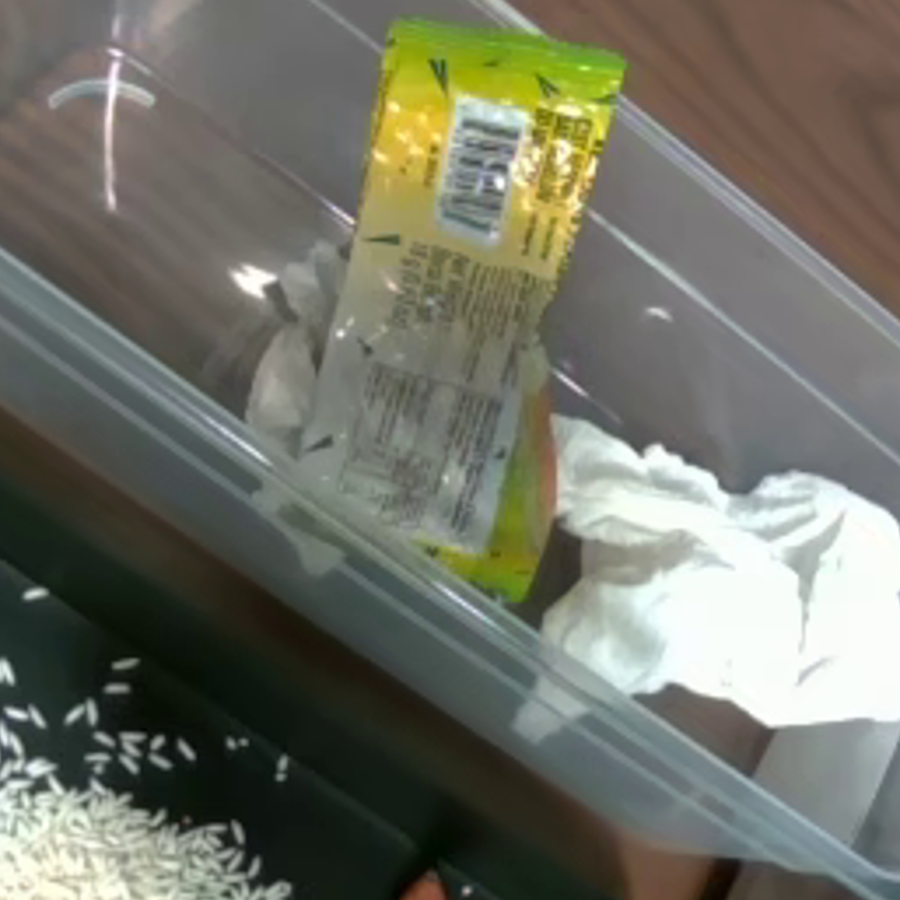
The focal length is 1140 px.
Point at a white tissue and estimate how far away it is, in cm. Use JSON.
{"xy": [733, 600], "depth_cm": 30.4}
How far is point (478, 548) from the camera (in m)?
0.282
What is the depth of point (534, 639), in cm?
24.0
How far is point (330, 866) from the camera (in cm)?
31.2
